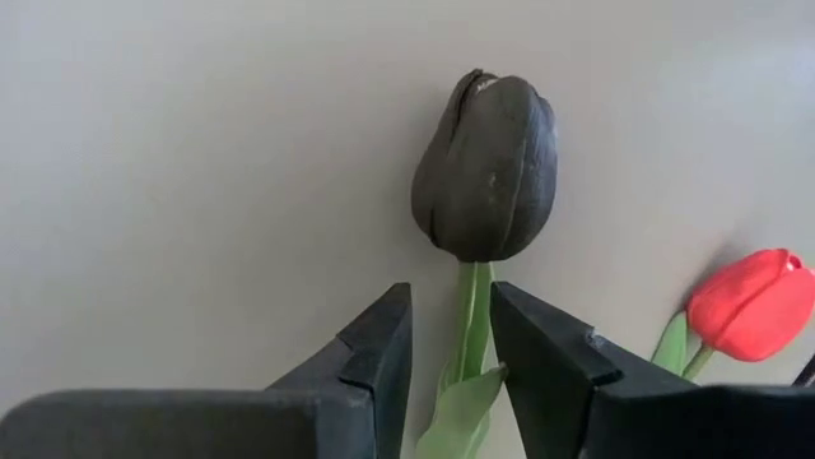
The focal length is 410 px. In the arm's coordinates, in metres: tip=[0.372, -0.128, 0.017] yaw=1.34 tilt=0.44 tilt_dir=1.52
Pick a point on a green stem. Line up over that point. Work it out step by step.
Green stem: pixel (478, 319)
Spot straight below the gripper: (424, 286)
Offset right in the picture ≈ 0.011 m
Offset up in the picture ≈ -0.009 m
Picture right, in the arm's axes = (cos(yaw), sin(yaw)) = (cos(1.34), sin(1.34)) = (0.229, 0.973)
Picture up, in the arm's axes = (-sin(yaw), cos(yaw)) = (-0.973, 0.229)
Move = offset right · picture right + offset up · picture up = 0.011 · (0.229, 0.973) + (-0.009) · (-0.973, 0.229) = (0.011, 0.009) m
Goal = tip + move = (0.372, -0.128) + (0.011, 0.009) = (0.383, -0.119) m
Length of the move = √(0.011² + 0.009²) = 0.014 m
Lined up to begin with (within 0.02 m)? 0.014 < 0.02, so yes
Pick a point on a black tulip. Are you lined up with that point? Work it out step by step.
Black tulip: pixel (483, 161)
Spot straight below the gripper: (424, 286)
Offset right in the picture ≈ -0.001 m
Offset up in the picture ≈ 0.039 m
Picture right, in the arm's axes = (cos(yaw), sin(yaw)) = (cos(1.34), sin(1.34)) = (0.229, 0.973)
Picture up, in the arm's axes = (-sin(yaw), cos(yaw)) = (-0.973, 0.229)
Move = offset right · picture right + offset up · picture up = -0.001 · (0.229, 0.973) + 0.039 · (-0.973, 0.229) = (-0.038, 0.008) m
Goal = tip + move = (0.372, -0.128) + (-0.038, 0.008) = (0.334, -0.120) m
Length of the move = √((-0.038)² + 0.008²) = 0.039 m
Lined up (within 0.02 m)? 0.039 ≥ 0.02, so no
